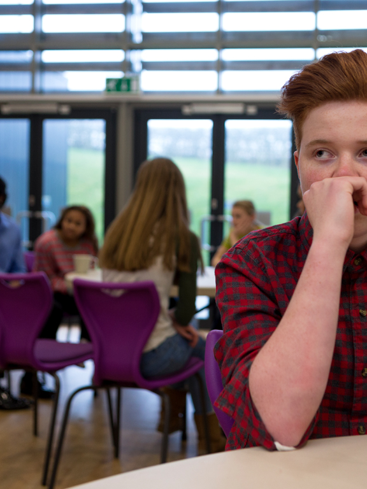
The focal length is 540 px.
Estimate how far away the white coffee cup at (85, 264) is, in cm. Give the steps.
Endpoints: (72, 258), (98, 258)
Actual size: about 16.4 cm
Size in the image = 98 - 72 = 26 px
Depth = focal length * actual size / size in the image = 540 * 16.4 / 26 = 340.6 cm
